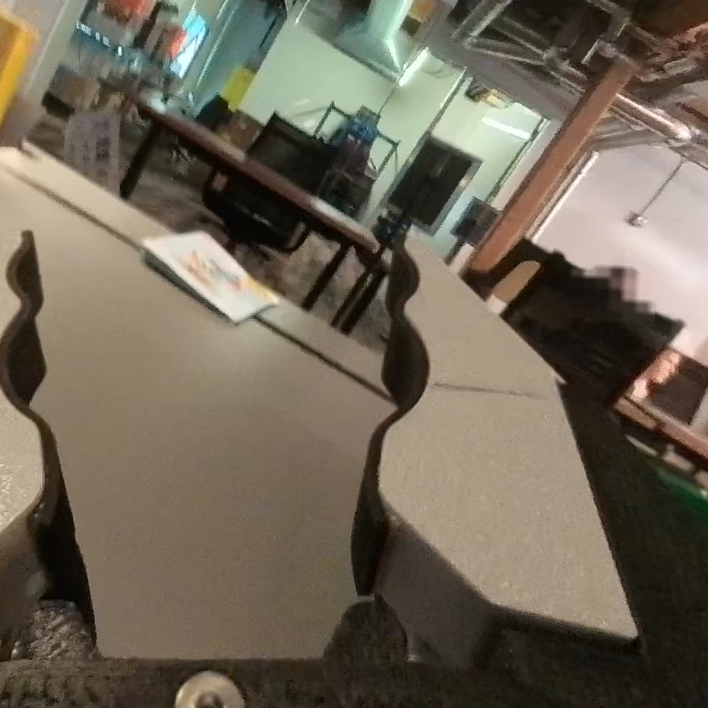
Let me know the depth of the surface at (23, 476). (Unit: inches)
That's 2.7 in.
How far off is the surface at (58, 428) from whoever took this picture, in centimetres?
Roughly 27.7 cm from the viewpoint.
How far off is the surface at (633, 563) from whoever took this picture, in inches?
I'd say 3.0 in.
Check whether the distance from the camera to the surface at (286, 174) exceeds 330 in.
No
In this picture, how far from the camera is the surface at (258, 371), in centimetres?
The depth is 51.6 cm.
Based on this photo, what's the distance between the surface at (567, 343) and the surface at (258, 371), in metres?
Straight line: 1.866 m.
